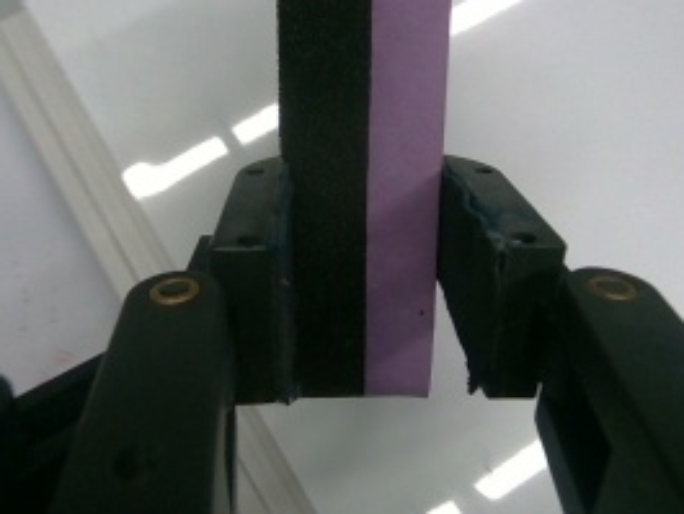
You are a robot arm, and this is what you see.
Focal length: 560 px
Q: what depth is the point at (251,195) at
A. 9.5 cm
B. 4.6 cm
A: A. 9.5 cm
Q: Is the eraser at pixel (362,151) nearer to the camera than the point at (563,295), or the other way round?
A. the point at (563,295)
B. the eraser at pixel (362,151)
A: A. the point at (563,295)
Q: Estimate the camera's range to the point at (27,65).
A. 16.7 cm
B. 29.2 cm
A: A. 16.7 cm
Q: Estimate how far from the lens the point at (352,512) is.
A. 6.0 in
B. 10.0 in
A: A. 6.0 in
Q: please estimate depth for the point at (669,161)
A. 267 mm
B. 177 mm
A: B. 177 mm
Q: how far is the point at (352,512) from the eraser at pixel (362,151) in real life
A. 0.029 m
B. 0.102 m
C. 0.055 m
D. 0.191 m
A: B. 0.102 m
